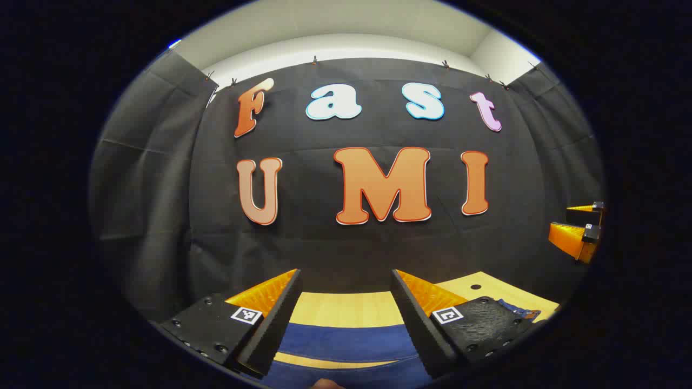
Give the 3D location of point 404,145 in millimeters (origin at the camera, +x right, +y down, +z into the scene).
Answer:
(231, -233, 629)

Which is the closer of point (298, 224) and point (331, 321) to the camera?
point (331, 321)

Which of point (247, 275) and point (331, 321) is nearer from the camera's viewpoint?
point (331, 321)

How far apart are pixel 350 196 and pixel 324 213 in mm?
134

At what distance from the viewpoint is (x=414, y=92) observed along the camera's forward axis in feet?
2.026

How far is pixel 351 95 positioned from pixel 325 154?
33.6 centimetres

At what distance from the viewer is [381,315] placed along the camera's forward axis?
507mm

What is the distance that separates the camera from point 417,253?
640 millimetres

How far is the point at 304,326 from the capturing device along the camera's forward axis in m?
0.437

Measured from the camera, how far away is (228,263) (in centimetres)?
72.7

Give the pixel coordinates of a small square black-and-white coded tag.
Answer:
(246, 315)

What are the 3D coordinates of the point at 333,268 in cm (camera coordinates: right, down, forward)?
(-5.5, 36.1, 71.6)

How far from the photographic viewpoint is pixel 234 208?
2.436 ft

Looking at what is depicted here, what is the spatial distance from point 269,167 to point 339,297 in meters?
0.737

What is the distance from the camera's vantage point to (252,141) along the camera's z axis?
0.702 m

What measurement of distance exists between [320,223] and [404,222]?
13.23 inches

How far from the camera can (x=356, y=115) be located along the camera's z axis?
64.3cm
